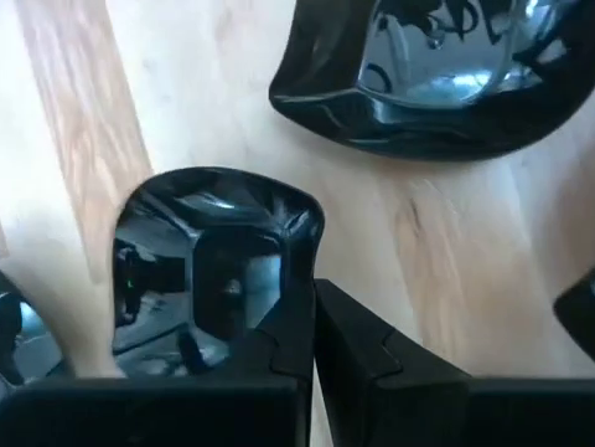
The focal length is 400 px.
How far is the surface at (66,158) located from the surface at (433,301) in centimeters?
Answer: It's about 18.1cm.
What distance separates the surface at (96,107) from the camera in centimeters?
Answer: 18.5cm from the camera.
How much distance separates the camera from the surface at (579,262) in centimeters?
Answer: I'd say 14.3cm.
